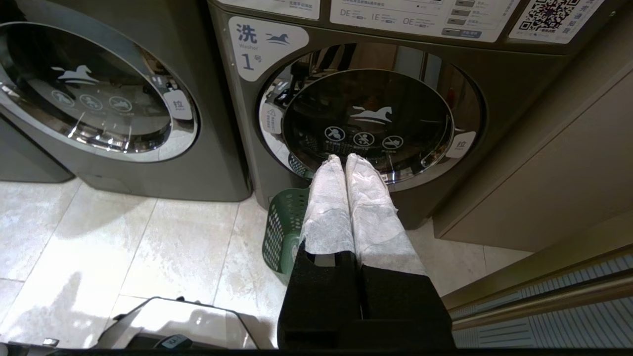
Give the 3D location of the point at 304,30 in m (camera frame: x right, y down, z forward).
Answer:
(-0.022, -0.258, 0.558)

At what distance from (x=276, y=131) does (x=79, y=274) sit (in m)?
0.929

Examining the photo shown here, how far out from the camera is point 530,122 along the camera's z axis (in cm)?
73.9

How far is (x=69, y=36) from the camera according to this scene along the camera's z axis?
2.151 feet

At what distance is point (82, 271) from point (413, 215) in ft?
3.925

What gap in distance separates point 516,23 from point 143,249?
4.229 feet

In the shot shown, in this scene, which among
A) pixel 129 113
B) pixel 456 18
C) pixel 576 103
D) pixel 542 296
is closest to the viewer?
pixel 542 296

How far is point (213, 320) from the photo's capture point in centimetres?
93.1

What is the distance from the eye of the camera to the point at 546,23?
19.76 inches

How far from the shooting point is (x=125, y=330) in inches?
32.94

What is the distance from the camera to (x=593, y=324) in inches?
14.59

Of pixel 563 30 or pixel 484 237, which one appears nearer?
pixel 563 30

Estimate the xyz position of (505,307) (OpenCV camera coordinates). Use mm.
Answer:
(319, 220, 539)

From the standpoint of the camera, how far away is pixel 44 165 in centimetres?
118.6

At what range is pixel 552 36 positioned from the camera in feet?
1.713

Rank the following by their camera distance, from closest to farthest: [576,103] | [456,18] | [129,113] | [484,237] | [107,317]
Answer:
[456,18] < [576,103] < [129,113] < [107,317] < [484,237]

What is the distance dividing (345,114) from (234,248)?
2.371ft

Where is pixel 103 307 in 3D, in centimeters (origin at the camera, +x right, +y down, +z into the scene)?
(-72.8, 44.0, 108.5)

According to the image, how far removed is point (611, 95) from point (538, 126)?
0.142m

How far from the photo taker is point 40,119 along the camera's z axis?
0.892 meters

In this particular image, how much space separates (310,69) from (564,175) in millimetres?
709

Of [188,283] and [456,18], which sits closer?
[456,18]

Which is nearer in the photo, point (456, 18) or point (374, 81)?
point (456, 18)
